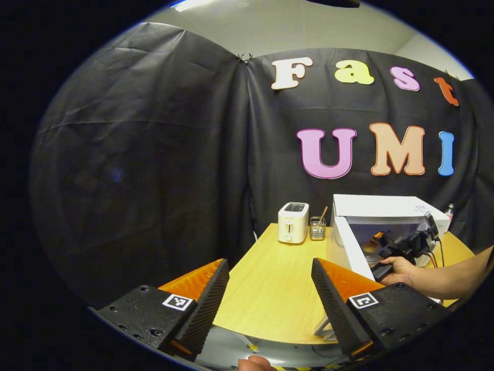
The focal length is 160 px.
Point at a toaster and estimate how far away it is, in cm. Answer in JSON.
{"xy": [293, 222], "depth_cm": 64.6}
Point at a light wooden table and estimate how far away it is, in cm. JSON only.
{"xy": [270, 288], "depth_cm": 40.7}
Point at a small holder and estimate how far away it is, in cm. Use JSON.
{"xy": [318, 230], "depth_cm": 70.9}
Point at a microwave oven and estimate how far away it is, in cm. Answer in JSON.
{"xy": [383, 217], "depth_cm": 37.7}
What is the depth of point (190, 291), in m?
0.077
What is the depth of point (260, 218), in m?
0.967
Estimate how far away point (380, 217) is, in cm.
38.1
